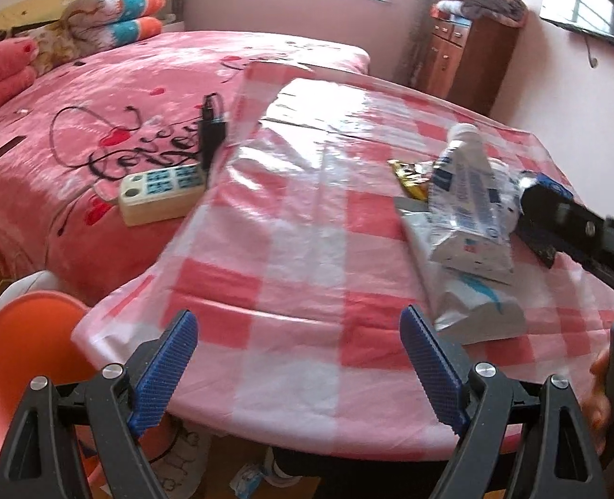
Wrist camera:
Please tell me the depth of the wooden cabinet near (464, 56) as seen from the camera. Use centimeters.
116.3 centimeters

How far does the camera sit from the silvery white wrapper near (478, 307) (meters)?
0.173 meters

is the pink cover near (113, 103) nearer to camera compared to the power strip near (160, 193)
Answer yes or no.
no

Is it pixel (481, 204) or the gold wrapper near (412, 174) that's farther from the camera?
the gold wrapper near (412, 174)

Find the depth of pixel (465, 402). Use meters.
0.064 meters

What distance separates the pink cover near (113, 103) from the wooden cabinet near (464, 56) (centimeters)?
165.2 centimeters

